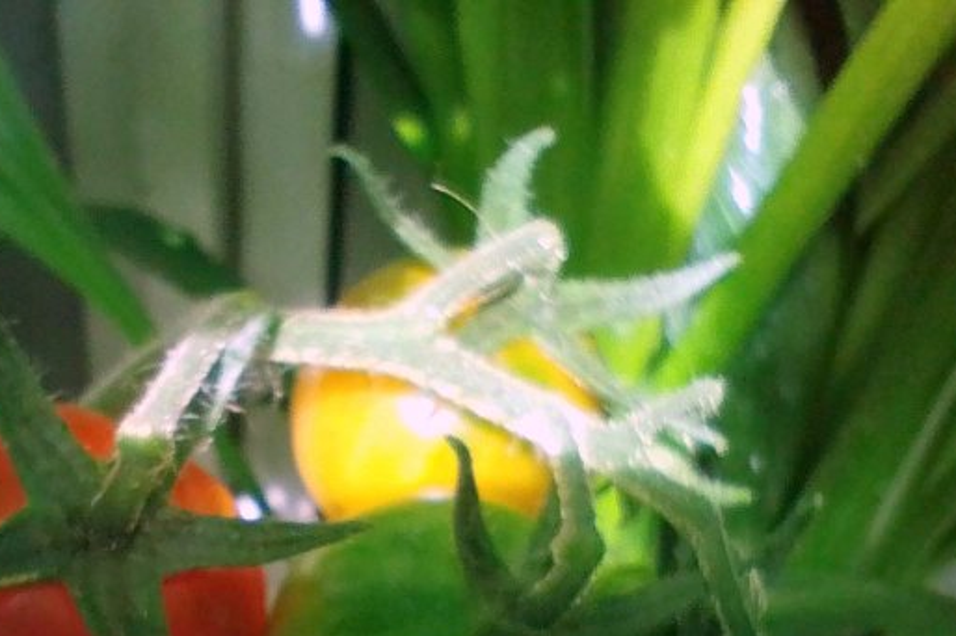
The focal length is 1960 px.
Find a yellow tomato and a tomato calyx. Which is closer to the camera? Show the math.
Yellow tomato: at (411, 428), depth: about 17.7 cm
Tomato calyx: at (108, 499), depth: about 13.9 cm
Comparison: 13.9 < 17.7
Closer: tomato calyx
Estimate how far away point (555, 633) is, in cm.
15.1
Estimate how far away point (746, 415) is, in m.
0.211
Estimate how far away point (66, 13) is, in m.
0.239
